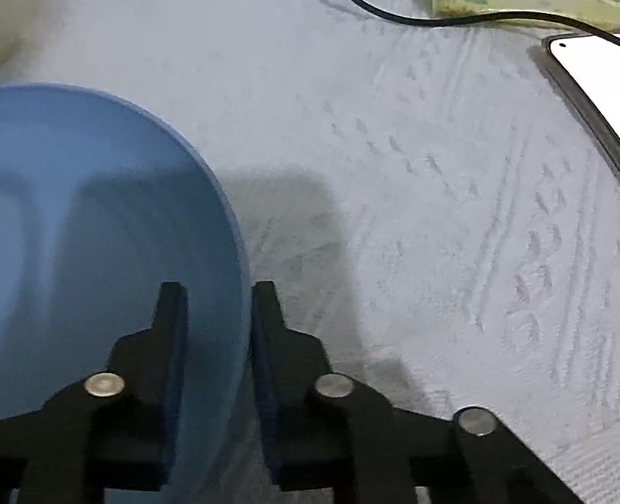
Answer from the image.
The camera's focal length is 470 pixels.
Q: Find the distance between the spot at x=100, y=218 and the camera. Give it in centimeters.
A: around 14.9 centimeters
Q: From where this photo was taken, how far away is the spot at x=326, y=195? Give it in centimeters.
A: around 15.8 centimeters
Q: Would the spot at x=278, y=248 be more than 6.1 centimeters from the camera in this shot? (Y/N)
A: Y
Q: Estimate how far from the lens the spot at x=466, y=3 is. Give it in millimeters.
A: around 201 millimeters
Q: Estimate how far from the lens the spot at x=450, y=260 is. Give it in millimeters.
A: around 139 millimeters
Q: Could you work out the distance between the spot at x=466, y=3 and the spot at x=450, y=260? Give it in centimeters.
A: around 14.2 centimeters
